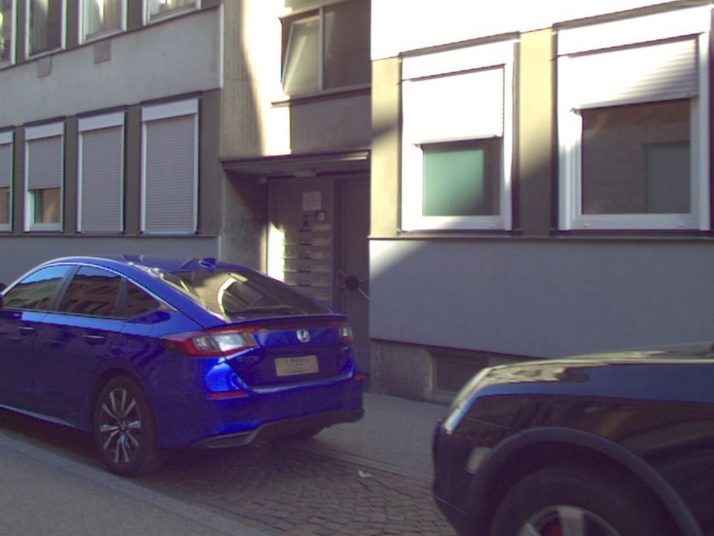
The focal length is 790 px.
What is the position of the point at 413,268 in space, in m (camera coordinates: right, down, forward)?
(0.53, 0.00, 7.39)

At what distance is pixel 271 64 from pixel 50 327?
5026mm

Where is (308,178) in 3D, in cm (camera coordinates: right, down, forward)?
(-57, -103, 911)

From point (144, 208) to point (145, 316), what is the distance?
5274mm

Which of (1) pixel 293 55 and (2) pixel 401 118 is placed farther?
(1) pixel 293 55

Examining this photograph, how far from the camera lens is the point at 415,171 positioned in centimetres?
742

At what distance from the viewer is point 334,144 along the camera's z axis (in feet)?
29.5

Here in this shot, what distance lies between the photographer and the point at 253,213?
9.55 m

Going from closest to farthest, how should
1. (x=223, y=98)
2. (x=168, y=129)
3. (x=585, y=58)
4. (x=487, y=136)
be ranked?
(x=585, y=58), (x=487, y=136), (x=223, y=98), (x=168, y=129)

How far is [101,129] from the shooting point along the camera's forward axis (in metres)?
10.8

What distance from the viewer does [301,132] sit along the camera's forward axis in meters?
9.32

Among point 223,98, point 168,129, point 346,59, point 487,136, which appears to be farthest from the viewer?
point 346,59

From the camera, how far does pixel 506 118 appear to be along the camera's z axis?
6.75 meters

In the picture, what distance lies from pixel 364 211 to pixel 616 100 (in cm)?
341

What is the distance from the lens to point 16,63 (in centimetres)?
1235

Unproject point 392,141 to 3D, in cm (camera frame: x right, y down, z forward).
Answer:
(34, -118, 752)

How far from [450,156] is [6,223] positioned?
818cm

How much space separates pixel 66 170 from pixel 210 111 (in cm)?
330

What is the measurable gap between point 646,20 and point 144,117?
647cm

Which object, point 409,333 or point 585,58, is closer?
point 585,58

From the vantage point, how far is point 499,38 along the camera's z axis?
22.1ft

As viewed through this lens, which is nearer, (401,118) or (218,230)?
(401,118)

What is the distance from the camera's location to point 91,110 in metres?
10.9
